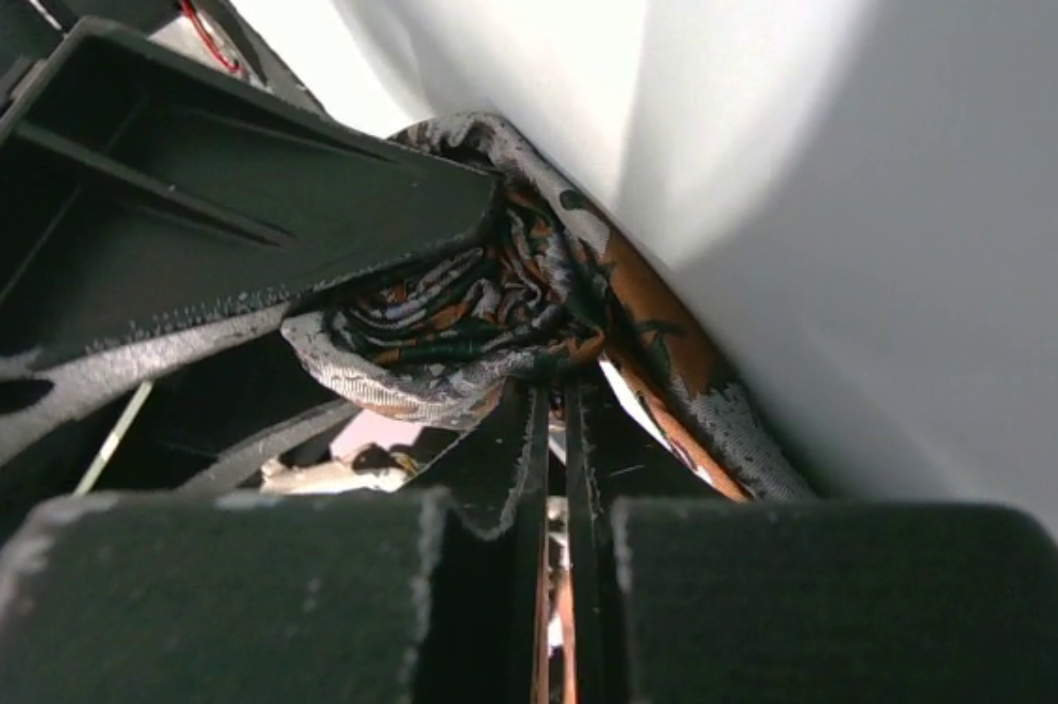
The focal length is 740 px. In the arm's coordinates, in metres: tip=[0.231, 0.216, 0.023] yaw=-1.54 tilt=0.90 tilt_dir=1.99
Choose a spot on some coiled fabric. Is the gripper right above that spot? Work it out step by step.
Coiled fabric: pixel (466, 318)
Going straight down, the gripper lands at: (625, 290)
Offset right in the image ≈ -0.013 m
Offset up in the image ≈ 0.012 m (as if seen from straight overhead; perspective puts the point's pixel below the landing spot)
Image right, in the arm's axes = (cos(yaw), sin(yaw)) = (cos(-1.54), sin(-1.54)) = (0.031, -1.000)
Image up, in the arm's axes = (-sin(yaw), cos(yaw)) = (1.000, 0.031)
Move = offset right × image right + offset up × image up = -0.013 × (0.031, -1.000) + 0.012 × (1.000, 0.031) = (0.012, 0.013) m
Goal = tip + move = (0.231, 0.216) + (0.012, 0.013) = (0.243, 0.229) m
Length of the move = √(0.012² + 0.013²) = 0.018 m
Lined up (within 0.02 m)? 0.018 < 0.02, so yes
